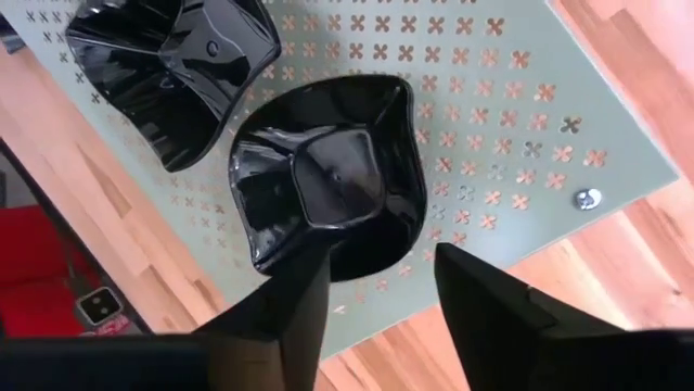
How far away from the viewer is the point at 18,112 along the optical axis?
483 millimetres

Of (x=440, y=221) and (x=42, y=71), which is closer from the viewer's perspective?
(x=440, y=221)

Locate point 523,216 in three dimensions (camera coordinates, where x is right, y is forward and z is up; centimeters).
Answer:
(7.3, 15.0, -0.9)

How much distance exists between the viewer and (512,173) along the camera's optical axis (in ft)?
0.48

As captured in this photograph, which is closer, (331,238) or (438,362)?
(331,238)

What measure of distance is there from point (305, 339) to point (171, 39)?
167 millimetres

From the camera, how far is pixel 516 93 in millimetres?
138

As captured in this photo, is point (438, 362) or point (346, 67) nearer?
point (346, 67)

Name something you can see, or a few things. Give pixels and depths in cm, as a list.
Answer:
- green stand [510, 121]: 14.1 cm

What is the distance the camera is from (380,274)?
0.597ft

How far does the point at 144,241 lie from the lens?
467 millimetres

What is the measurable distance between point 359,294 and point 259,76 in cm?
12.5

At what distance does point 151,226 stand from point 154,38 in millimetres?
347

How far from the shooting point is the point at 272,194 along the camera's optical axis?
6.32 inches

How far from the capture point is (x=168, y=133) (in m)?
0.16

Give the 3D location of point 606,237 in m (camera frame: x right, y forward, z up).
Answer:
(0.201, 0.276, -0.034)

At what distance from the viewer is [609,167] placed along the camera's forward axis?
0.13m
